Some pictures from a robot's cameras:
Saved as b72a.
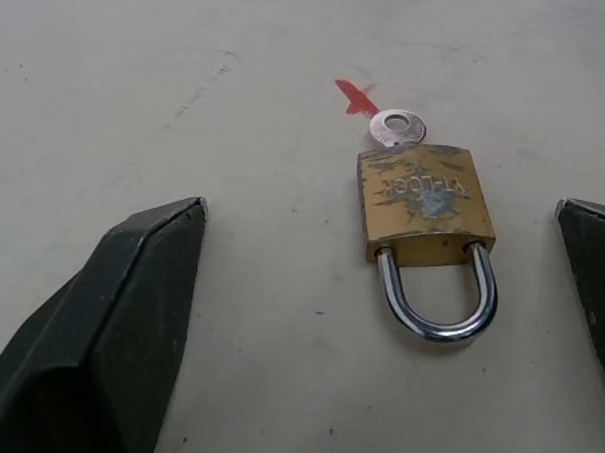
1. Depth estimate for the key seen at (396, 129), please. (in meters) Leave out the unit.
0.12
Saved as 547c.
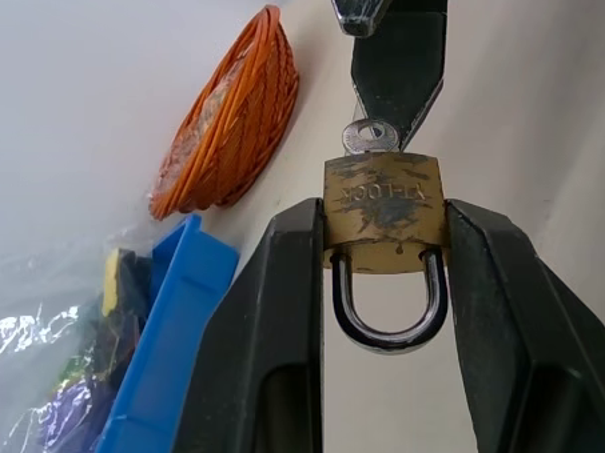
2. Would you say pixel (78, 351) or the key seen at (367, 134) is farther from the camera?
pixel (78, 351)
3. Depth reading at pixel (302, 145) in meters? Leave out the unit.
0.47
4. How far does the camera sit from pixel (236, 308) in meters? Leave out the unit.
0.07
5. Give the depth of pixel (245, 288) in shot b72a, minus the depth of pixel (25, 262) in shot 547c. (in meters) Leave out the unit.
-0.44
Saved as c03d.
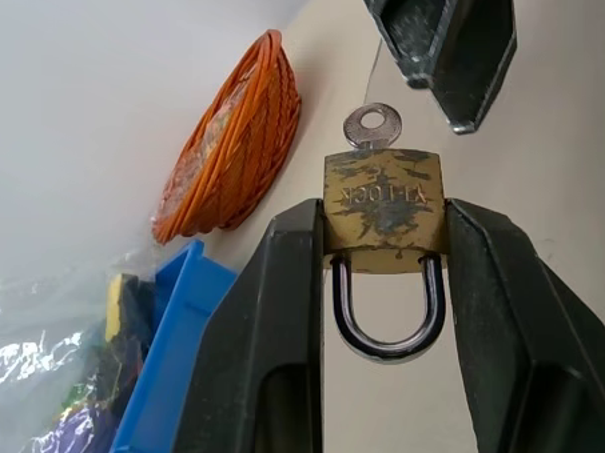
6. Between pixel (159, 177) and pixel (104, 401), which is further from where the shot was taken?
pixel (159, 177)
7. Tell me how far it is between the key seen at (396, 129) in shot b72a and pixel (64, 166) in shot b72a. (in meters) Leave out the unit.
0.07
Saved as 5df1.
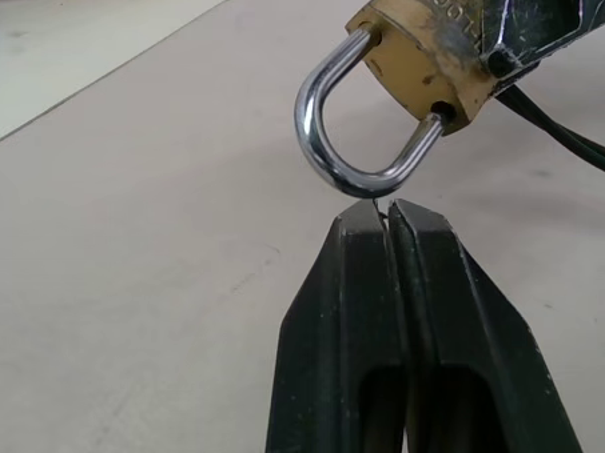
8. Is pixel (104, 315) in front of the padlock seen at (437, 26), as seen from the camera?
nope
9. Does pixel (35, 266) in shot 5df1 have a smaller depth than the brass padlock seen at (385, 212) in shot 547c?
nope
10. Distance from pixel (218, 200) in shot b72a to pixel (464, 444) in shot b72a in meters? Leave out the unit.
0.06
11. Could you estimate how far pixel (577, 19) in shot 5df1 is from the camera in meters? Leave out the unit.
0.09
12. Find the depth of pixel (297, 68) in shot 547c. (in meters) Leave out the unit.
0.60
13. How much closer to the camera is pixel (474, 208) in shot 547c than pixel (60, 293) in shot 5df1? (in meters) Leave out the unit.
0.11
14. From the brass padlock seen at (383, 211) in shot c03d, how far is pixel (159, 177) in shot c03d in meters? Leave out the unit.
0.65
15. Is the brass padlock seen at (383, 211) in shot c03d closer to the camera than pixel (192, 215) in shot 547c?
yep
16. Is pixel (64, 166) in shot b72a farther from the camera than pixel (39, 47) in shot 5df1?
nope
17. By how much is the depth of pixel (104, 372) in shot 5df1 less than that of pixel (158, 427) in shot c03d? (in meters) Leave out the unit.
0.23
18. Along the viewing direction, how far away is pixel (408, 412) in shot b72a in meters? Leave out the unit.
0.08
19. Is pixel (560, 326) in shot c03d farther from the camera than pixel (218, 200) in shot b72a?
nope
